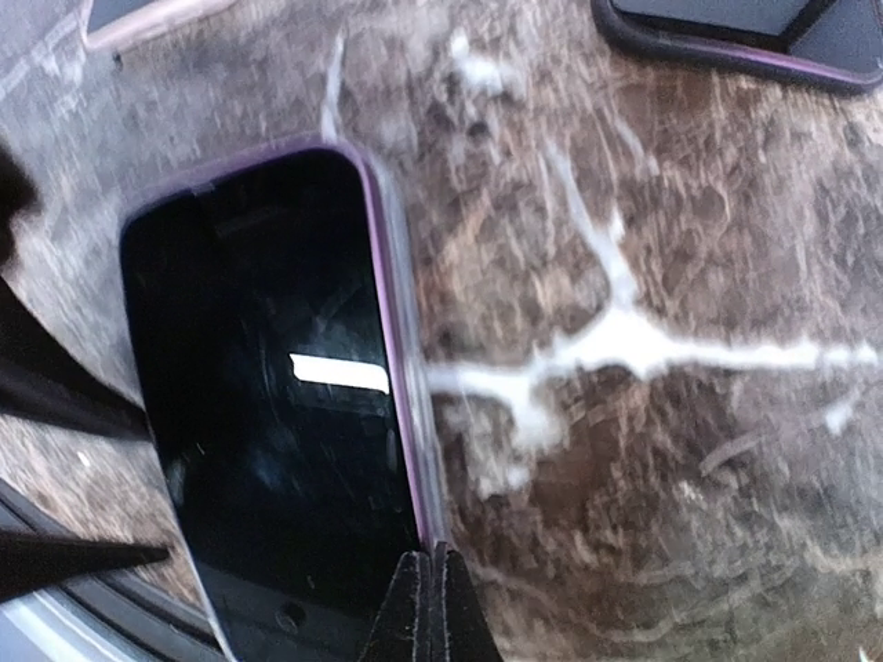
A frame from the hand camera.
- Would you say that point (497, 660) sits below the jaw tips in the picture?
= Yes.
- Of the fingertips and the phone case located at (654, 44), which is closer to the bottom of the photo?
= The fingertips.
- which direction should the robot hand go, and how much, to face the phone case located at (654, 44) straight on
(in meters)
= right: 0.045 / up: 0.107
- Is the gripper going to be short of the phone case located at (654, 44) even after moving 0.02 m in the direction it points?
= Yes.
